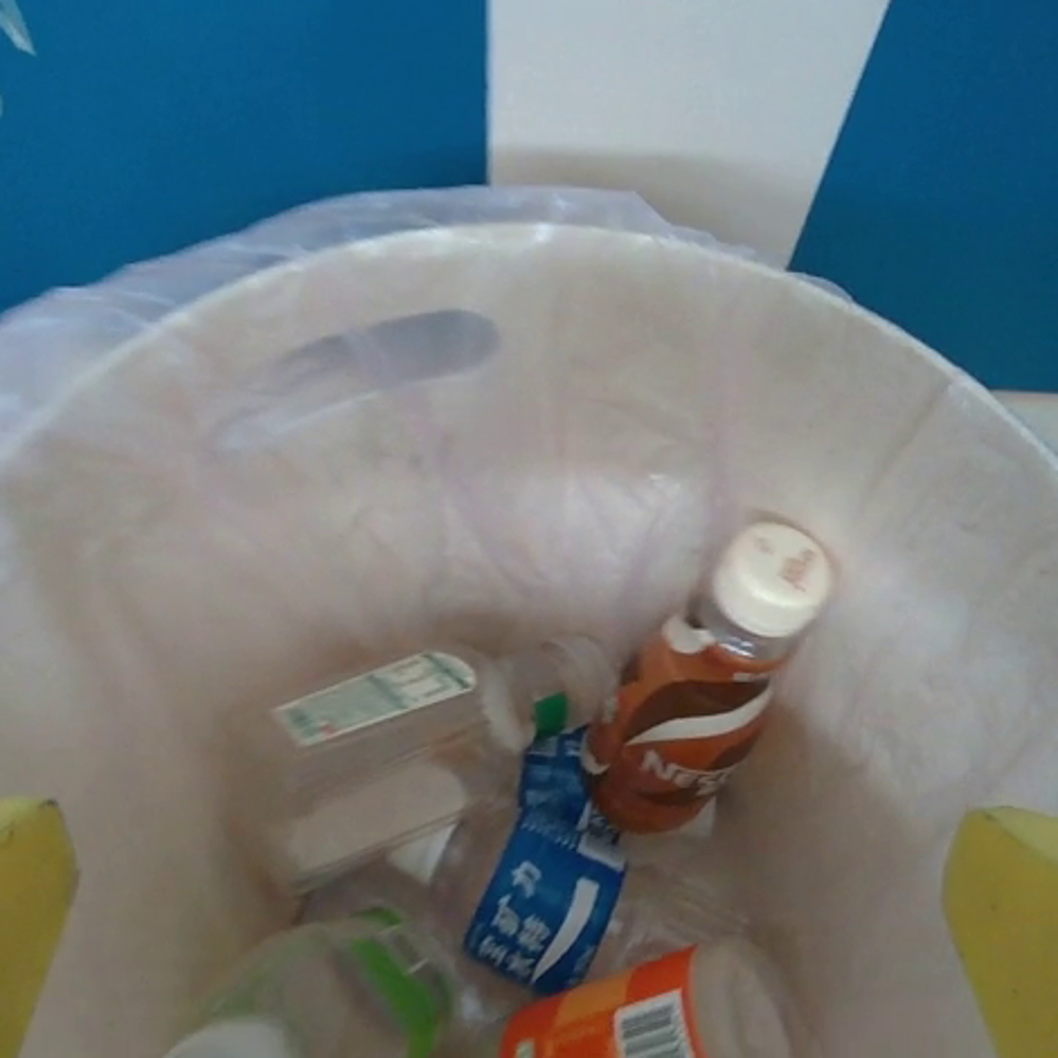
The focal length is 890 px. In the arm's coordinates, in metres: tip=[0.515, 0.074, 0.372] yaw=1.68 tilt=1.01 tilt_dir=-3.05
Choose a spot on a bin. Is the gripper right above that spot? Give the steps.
Bin: pixel (951, 554)
Where the gripper would land: (483, 1000)
Gap right in the image ≈ 0.119 m
Gap up in the image ≈ 0.093 m
Image right, in the arm's axes = (cos(yaw), sin(yaw)) = (cos(1.68), sin(1.68)) = (-0.109, 0.994)
Image up, in the arm's axes = (-sin(yaw), cos(yaw)) = (-0.994, -0.109)
Move = gap right · image right + gap up · image up = 0.119 · (-0.109, 0.994) + 0.093 · (-0.994, -0.109) = (-0.105, 0.108) m
Target = tip + move = (0.515, 0.074) + (-0.105, 0.108) = (0.410, 0.182) m
Distance to move = √((-0.105)² + 0.108²) = 0.151 m
Lined up (within 0.02 m)? 0.151 ≥ 0.02, so no
